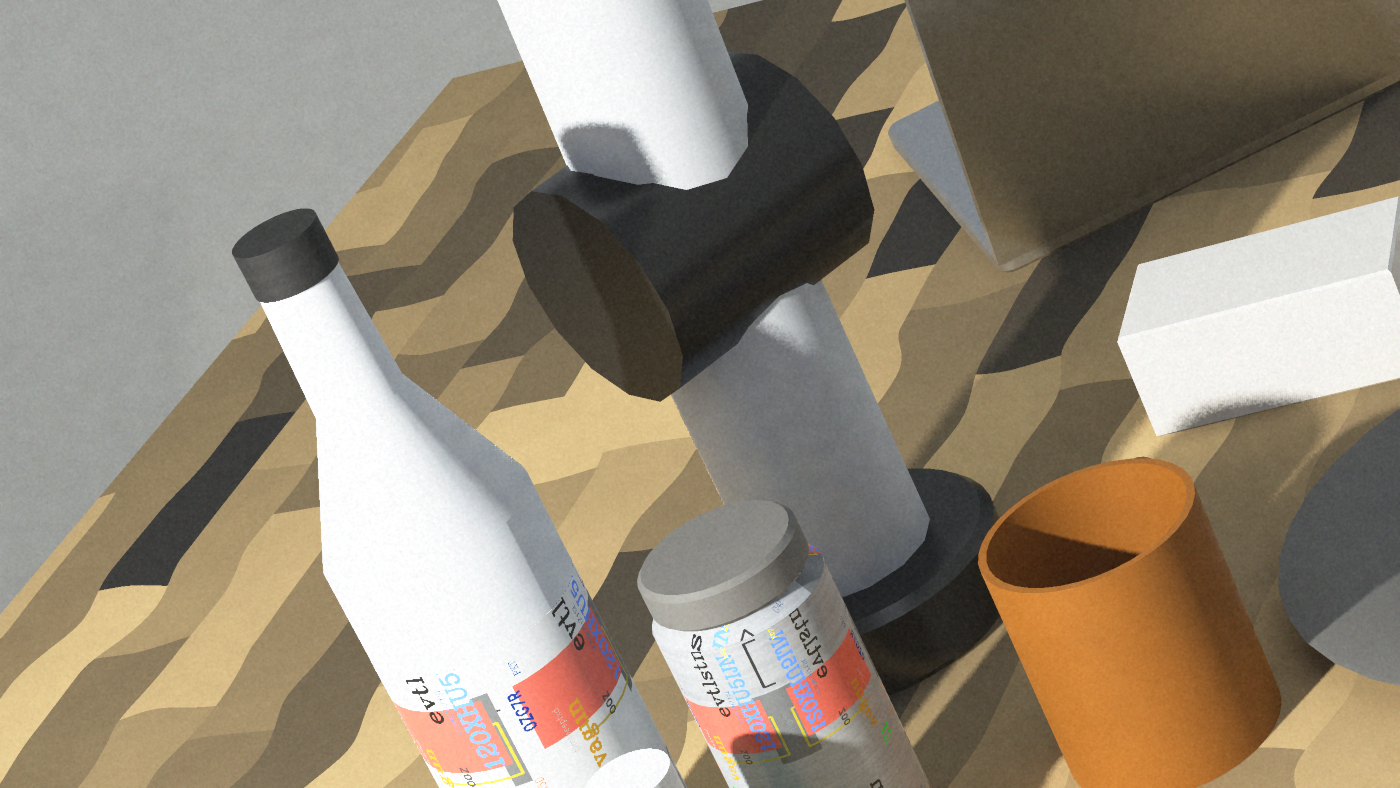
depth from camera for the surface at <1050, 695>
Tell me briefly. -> Roughly 1.22 m.
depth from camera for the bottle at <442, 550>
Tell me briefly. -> Roughly 1.16 m.
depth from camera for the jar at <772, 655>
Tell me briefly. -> Roughly 1.17 m.
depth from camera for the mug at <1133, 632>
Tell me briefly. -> Roughly 1.19 m.
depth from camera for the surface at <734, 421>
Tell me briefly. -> Roughly 1.33 m.
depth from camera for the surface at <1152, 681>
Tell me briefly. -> Roughly 1.20 m.
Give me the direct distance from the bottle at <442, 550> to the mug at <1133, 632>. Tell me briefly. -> Approximately 0.23 m.
